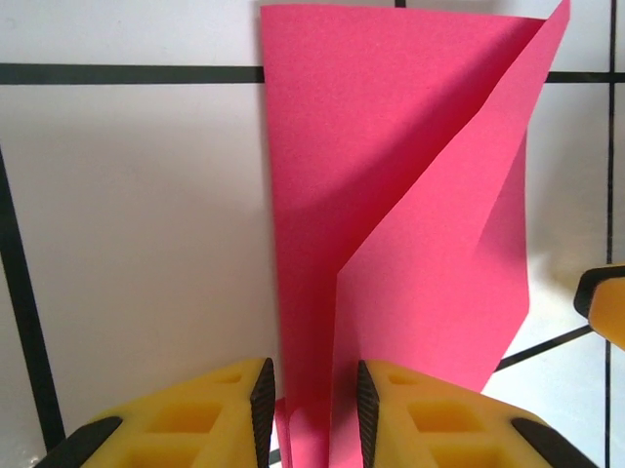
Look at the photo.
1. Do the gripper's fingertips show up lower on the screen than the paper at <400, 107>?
Yes.
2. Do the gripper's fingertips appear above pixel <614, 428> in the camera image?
Yes.
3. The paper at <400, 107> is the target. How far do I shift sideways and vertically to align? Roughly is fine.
Approximately 2cm right and 6cm up.
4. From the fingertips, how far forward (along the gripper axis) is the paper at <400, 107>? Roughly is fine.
Close to 4cm.
